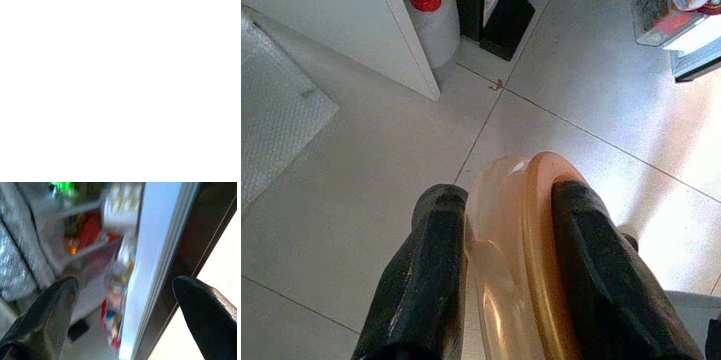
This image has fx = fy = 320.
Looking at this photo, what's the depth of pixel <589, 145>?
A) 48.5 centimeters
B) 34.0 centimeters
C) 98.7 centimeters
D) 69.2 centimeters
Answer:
D) 69.2 centimeters
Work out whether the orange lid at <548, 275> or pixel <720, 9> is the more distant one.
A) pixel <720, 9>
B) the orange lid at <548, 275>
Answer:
A) pixel <720, 9>
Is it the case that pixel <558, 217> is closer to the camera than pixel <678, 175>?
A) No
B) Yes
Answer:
B) Yes
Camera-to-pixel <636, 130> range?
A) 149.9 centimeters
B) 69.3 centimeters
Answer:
B) 69.3 centimeters
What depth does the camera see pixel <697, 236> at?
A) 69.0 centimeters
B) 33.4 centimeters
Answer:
A) 69.0 centimeters
